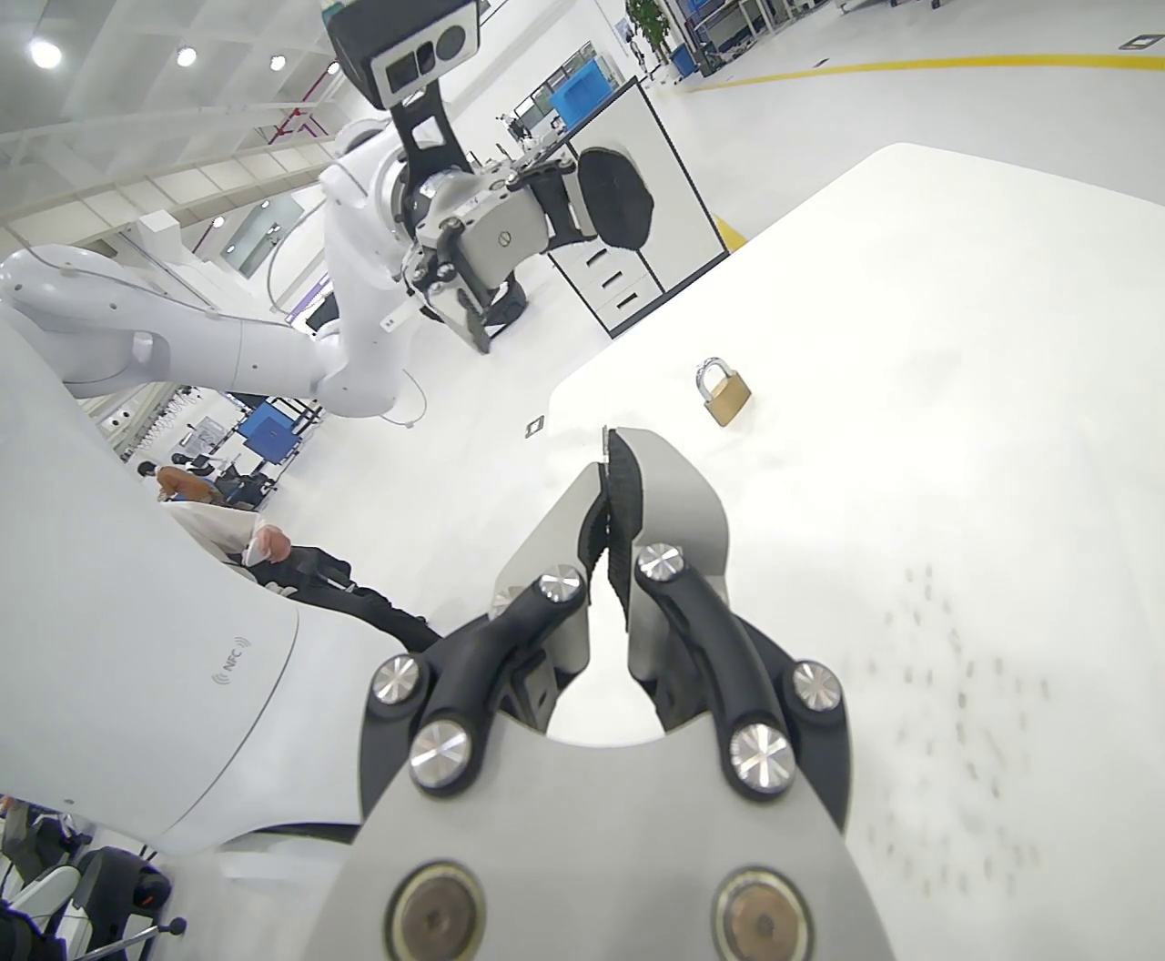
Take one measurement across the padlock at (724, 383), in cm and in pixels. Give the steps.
Real span: about 4.2 cm
Endpoints: (704, 404), (736, 372)
Span in the image = sqrt((736 - 704)^2 + (404 - 372)^2) = 45 px
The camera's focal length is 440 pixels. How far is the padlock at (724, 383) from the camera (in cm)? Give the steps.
Depth = focal length * real span / span in the image = 440 * 4.2 / 45 = 41.1 cm
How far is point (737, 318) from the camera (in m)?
0.517
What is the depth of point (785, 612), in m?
0.267
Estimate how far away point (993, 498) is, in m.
0.233
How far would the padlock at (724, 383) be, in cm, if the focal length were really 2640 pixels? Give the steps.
Depth = focal length * real span / span in the image = 2640 * 4.2 / 45 = 246.4 cm
